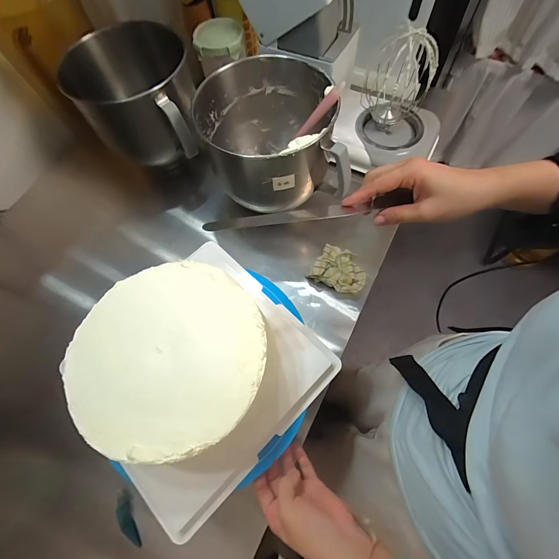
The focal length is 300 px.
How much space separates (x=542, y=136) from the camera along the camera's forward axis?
1.191m

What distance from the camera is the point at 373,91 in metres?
0.728

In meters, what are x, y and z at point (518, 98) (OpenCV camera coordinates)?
(0.848, -0.642, 1.070)

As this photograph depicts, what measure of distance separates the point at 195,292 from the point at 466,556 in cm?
37.4

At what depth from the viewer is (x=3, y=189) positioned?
0.668 meters

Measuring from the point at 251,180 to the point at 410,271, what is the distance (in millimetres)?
1119

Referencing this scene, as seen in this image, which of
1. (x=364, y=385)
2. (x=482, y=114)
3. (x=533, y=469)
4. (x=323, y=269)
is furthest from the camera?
(x=482, y=114)

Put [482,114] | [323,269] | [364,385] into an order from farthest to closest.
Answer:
1. [482,114]
2. [364,385]
3. [323,269]

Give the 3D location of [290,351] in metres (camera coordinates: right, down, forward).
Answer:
(0.015, 0.093, 0.390)

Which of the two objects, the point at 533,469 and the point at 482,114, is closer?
the point at 533,469

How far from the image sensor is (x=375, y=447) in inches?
16.58

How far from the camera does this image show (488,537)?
260mm

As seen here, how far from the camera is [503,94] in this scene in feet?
3.496

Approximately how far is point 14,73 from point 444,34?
3.083 feet

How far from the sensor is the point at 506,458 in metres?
0.211

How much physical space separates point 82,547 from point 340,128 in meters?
1.210

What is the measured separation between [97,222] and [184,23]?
1312mm

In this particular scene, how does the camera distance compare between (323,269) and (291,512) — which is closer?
(291,512)

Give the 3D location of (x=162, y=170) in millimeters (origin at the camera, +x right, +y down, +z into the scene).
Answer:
(-285, -266, 735)

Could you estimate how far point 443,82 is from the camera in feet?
3.583

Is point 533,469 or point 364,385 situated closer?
point 533,469

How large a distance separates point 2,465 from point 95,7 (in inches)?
42.95

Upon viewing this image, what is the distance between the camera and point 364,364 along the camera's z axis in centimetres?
130.8
